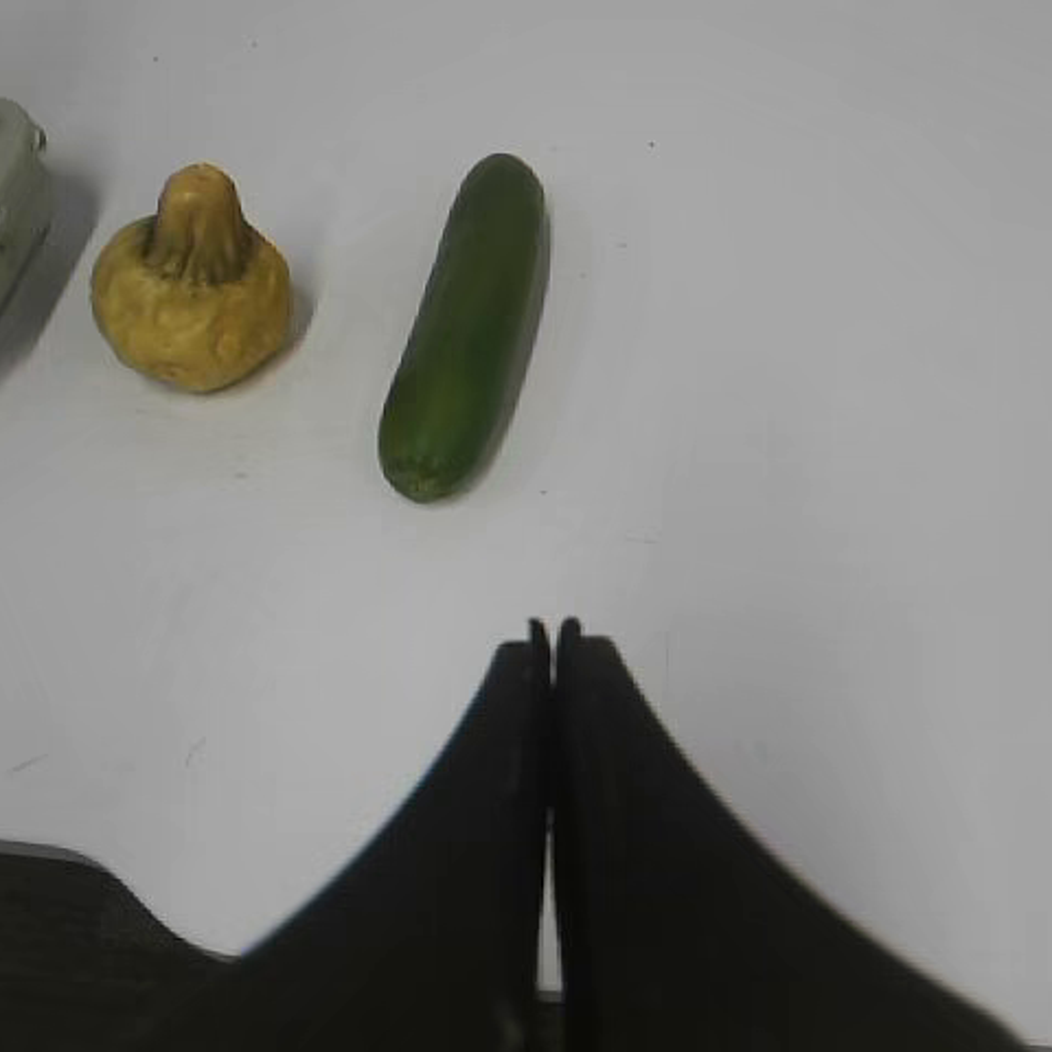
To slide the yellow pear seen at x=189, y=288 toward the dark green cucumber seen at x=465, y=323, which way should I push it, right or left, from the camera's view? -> right
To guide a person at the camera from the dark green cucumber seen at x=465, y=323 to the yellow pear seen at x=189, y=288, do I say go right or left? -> left
